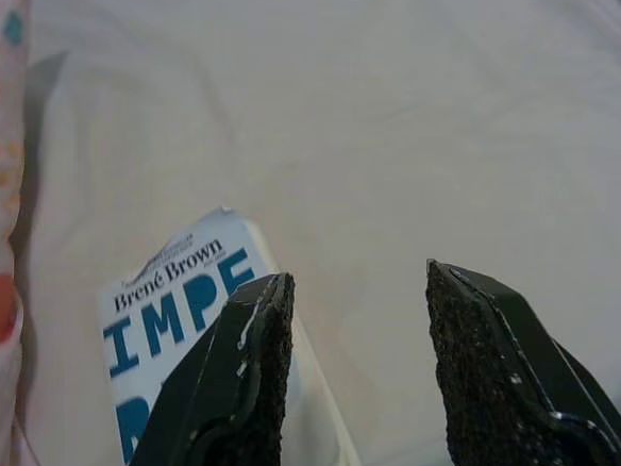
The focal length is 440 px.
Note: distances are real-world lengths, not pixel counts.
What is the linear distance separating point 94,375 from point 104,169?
191 mm

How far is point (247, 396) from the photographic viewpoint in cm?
6.5

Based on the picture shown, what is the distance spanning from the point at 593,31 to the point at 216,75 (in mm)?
376

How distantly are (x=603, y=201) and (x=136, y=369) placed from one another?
36.8cm

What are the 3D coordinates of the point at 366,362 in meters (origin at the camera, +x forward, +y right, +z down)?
(0.289, 0.037, 0.087)

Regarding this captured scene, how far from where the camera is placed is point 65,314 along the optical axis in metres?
0.34

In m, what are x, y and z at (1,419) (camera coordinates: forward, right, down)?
(0.280, -0.200, 0.121)

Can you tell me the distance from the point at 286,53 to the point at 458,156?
215 millimetres

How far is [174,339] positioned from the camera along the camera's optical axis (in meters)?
0.30

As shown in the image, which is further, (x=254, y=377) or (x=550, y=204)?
(x=550, y=204)

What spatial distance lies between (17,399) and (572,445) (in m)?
0.37

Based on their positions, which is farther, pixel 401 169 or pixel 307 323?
pixel 401 169

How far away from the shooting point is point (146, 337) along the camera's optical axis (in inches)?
12.11

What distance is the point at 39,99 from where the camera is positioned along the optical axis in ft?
1.55

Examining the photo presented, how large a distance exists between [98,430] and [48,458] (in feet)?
0.12

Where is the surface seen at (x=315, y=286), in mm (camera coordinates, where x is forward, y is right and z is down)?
(320, 3, 40)

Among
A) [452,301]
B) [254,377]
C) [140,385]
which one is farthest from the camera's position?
[140,385]

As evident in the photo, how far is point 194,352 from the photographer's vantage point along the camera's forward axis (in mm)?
73

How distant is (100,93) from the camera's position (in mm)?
464

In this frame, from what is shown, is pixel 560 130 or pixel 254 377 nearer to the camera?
pixel 254 377

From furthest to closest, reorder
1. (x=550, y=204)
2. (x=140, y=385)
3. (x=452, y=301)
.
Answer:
1. (x=550, y=204)
2. (x=140, y=385)
3. (x=452, y=301)

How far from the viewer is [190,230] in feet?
1.08

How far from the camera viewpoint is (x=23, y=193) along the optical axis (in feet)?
1.33
